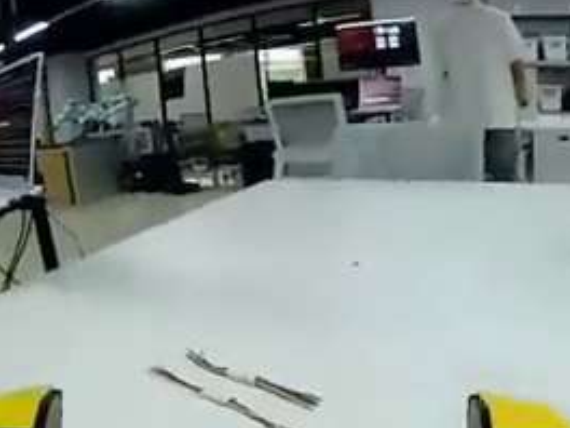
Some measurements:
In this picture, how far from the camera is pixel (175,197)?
477.4cm
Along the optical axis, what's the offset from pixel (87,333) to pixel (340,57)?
287.9cm
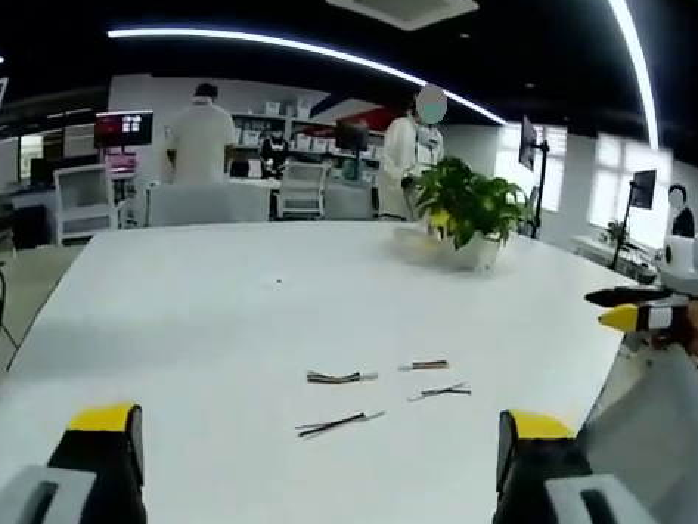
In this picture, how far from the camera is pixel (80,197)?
152.4cm
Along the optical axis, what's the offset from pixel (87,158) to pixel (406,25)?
-89.0cm
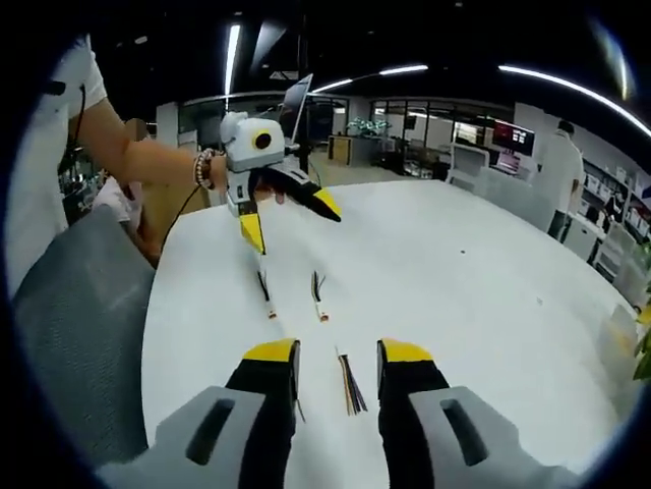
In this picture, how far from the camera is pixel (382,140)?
479.5cm
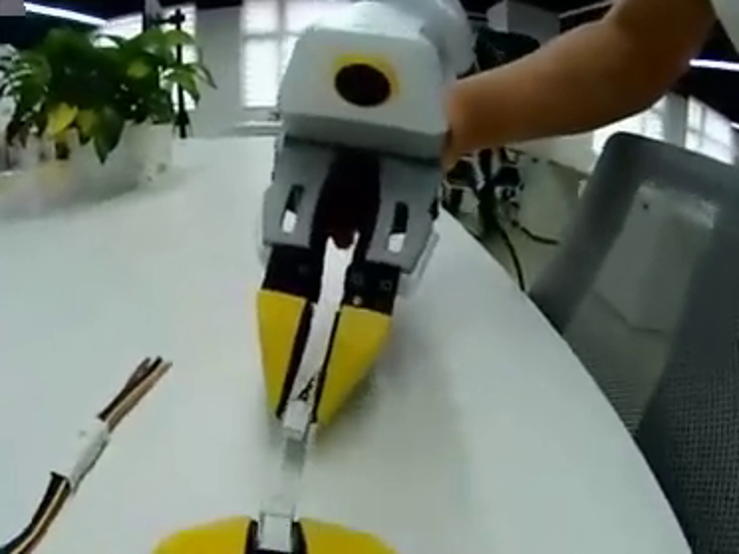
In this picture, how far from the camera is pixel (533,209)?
349.5cm
